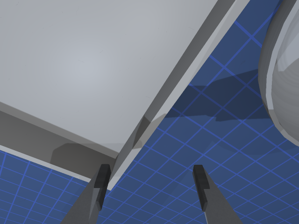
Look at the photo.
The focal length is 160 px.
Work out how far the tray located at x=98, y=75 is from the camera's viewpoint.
It's about 15 centimeters away.
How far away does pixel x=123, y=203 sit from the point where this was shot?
That's 25 centimeters.
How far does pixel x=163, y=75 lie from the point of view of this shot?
14 centimeters, roughly.
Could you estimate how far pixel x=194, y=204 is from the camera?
The depth is 25 centimeters.
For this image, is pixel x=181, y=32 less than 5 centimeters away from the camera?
No.
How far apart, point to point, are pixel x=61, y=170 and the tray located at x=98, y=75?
Roughly 10 centimeters in a straight line.
